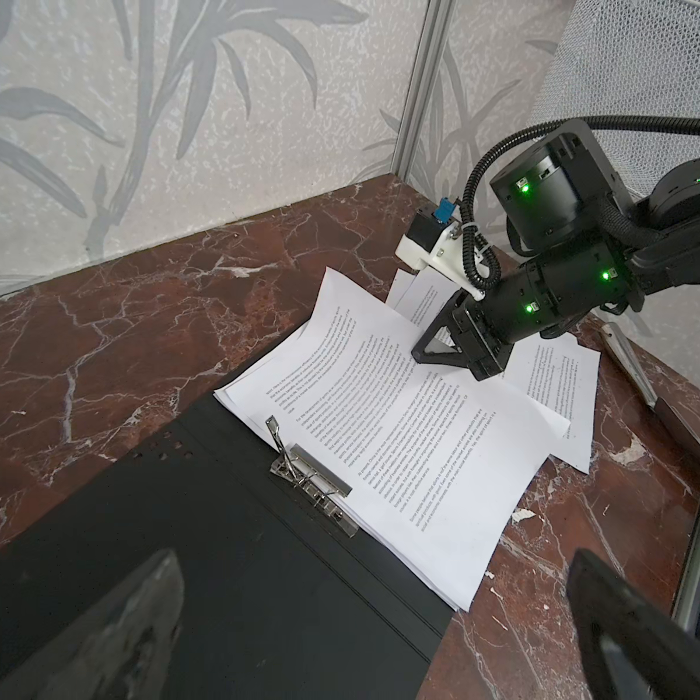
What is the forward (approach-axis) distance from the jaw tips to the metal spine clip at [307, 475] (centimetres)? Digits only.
22.6
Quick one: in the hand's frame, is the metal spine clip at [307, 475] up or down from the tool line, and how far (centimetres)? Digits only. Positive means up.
-18.3
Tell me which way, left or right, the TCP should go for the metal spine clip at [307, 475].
left
